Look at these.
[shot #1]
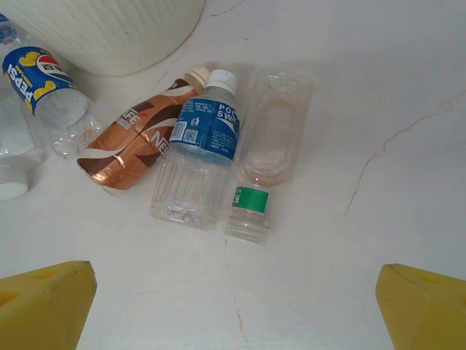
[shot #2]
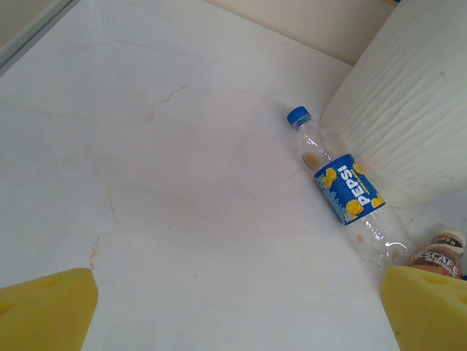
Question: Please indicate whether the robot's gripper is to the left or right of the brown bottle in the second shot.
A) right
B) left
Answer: B

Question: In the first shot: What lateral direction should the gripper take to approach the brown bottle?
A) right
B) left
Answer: B

